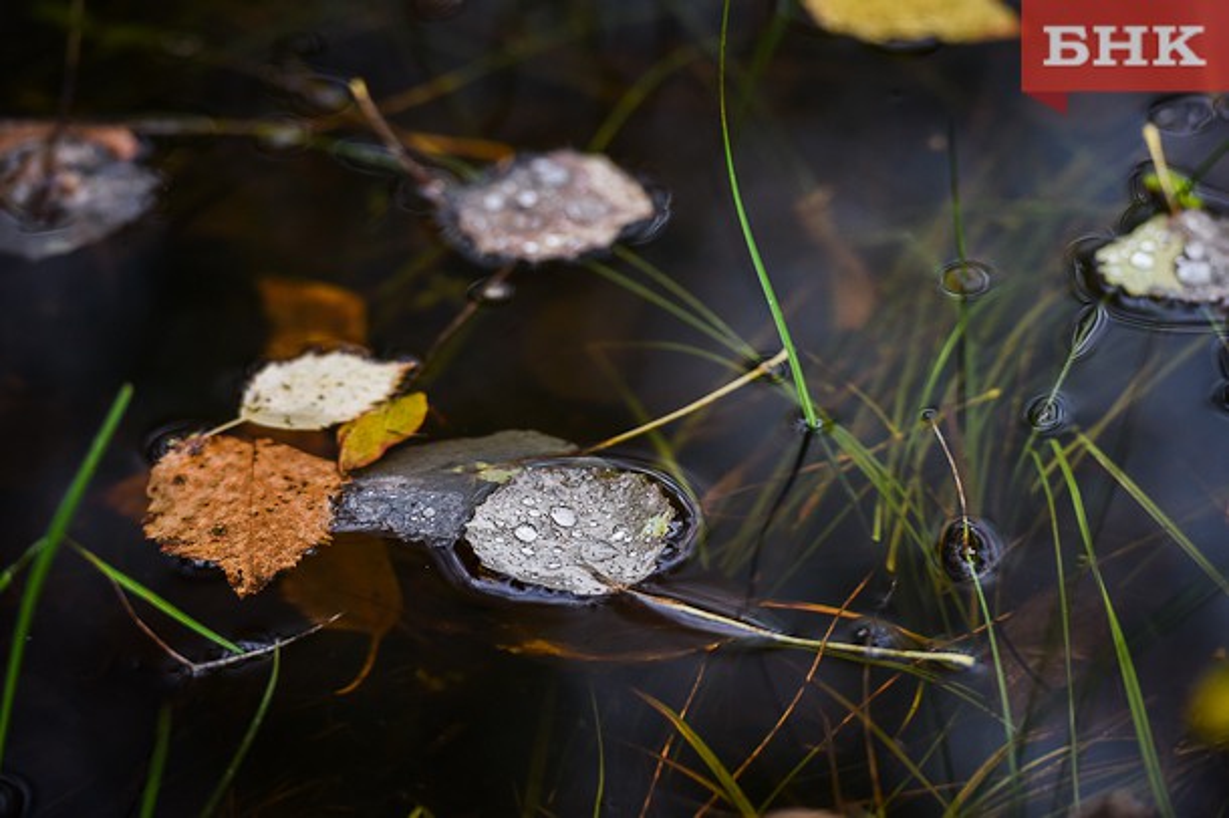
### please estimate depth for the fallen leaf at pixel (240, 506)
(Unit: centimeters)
40.4

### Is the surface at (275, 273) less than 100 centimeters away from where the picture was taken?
Yes.

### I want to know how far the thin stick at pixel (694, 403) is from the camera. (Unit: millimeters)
428

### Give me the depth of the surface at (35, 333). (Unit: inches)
17.9

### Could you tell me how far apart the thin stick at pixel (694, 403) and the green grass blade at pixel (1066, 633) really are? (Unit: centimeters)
10.2

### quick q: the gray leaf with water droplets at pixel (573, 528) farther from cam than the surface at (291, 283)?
No.

